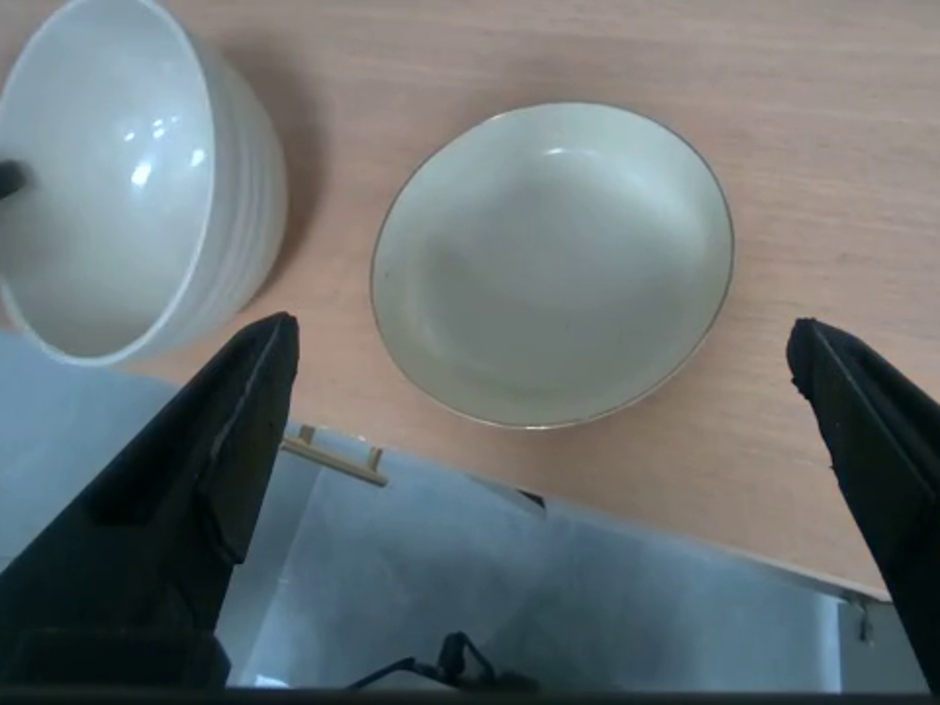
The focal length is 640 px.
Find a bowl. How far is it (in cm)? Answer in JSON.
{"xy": [553, 257], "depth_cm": 25.2}
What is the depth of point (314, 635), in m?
1.014
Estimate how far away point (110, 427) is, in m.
0.705
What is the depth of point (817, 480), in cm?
19.8
